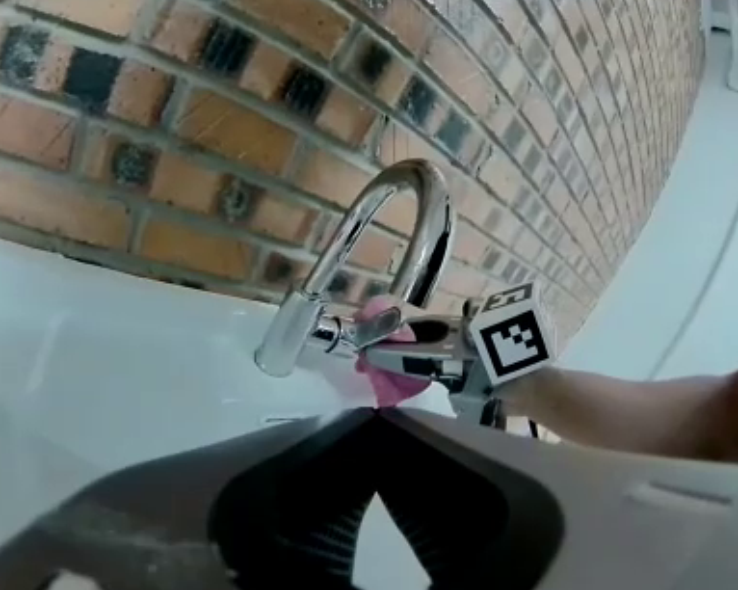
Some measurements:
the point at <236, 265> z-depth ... 30 cm
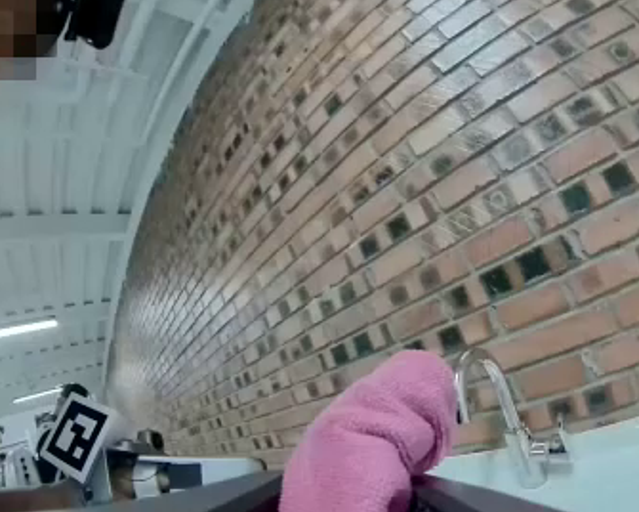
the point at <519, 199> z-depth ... 42 cm
